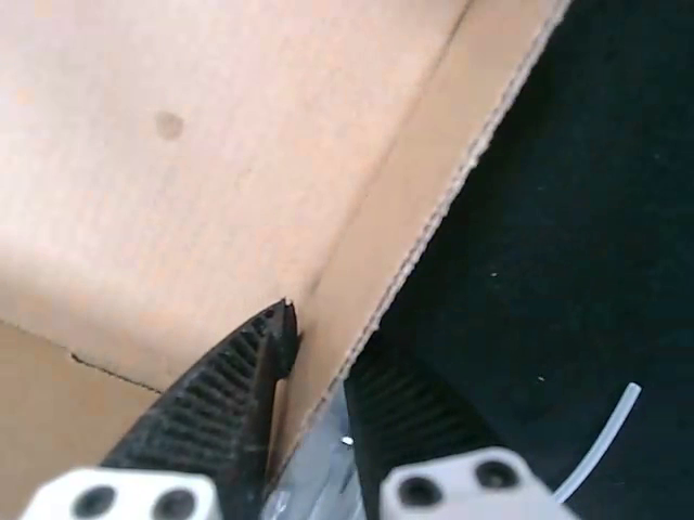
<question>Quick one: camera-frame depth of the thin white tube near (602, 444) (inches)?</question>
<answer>Around 6.3 in.</answer>
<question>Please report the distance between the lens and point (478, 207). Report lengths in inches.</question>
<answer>Around 5.3 in.</answer>
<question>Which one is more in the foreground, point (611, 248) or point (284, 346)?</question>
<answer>Point (284, 346).</answer>
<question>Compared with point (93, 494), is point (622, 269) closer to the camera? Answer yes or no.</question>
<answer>No.</answer>
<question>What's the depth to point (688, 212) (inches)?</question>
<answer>Around 5.4 in.</answer>
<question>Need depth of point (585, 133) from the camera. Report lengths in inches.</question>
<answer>Around 5.1 in.</answer>
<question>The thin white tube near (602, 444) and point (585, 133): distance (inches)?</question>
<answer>Around 4.0 in.</answer>
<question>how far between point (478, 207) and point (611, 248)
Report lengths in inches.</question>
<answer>Around 1.6 in.</answer>
